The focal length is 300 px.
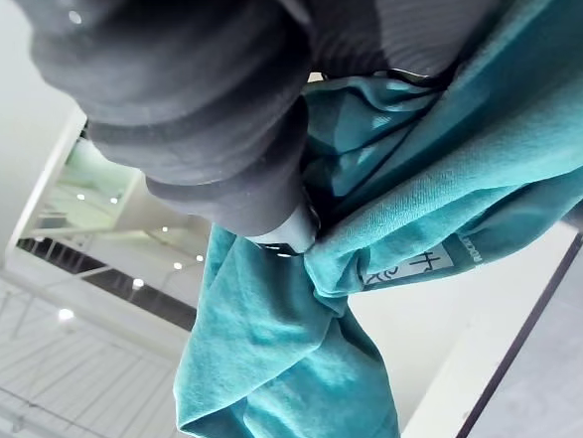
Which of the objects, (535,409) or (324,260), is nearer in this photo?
(324,260)

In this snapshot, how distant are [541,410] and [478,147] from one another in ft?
1.69

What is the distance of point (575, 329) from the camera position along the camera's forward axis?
1.284 ft

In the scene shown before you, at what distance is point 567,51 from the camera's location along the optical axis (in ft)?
0.26

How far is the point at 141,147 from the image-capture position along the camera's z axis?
0.06 meters

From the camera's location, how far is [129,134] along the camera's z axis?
62 millimetres

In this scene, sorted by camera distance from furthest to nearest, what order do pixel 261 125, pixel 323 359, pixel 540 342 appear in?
pixel 540 342, pixel 323 359, pixel 261 125

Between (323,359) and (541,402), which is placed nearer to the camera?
(323,359)

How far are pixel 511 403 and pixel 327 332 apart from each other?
1.473ft

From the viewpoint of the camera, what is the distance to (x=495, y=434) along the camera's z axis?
39.4 cm

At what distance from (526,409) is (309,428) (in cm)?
44.9

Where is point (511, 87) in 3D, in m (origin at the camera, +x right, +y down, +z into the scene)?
(0.062, -0.037, 0.085)

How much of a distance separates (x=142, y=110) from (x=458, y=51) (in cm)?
8.8

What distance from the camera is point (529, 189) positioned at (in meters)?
0.12

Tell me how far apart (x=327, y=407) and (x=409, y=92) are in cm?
12.1

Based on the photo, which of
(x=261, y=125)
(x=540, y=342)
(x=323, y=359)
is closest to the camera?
(x=261, y=125)

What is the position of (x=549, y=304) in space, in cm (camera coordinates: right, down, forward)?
(33.8, 11.2, 38.6)

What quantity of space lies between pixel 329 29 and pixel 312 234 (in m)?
0.06

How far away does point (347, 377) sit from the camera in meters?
0.12

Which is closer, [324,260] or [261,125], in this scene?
[261,125]

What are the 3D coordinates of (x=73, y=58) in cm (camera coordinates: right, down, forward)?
(-3.6, -2.7, 5.1)

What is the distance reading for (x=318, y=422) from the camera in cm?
12.3

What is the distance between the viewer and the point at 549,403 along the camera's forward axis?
39.7cm
